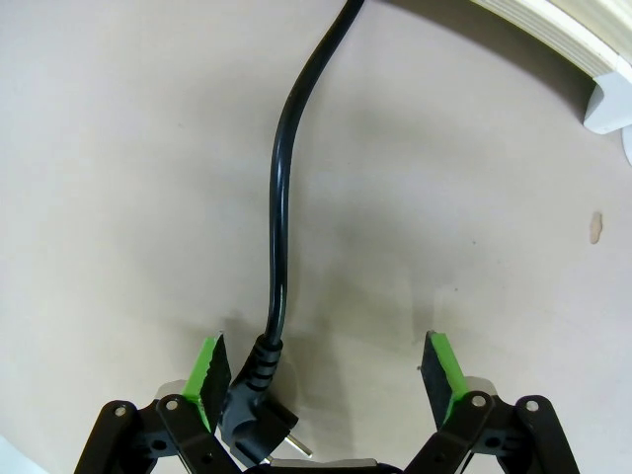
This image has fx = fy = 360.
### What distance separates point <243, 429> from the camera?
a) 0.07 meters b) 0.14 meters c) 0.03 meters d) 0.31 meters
b)

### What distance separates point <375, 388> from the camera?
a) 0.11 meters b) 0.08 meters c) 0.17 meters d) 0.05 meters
c)

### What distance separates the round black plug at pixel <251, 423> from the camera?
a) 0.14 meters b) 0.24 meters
a)

